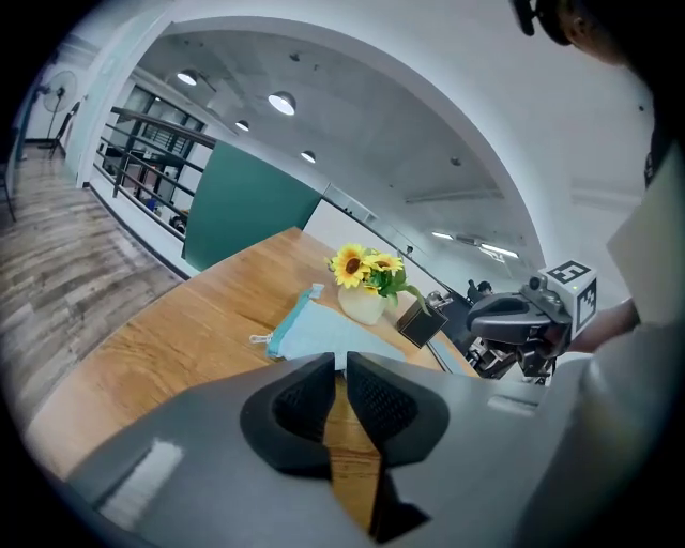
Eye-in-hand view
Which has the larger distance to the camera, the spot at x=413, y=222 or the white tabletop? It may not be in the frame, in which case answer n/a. n/a
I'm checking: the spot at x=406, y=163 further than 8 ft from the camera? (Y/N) Y
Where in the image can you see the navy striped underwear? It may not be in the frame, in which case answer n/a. n/a
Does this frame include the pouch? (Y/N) Y
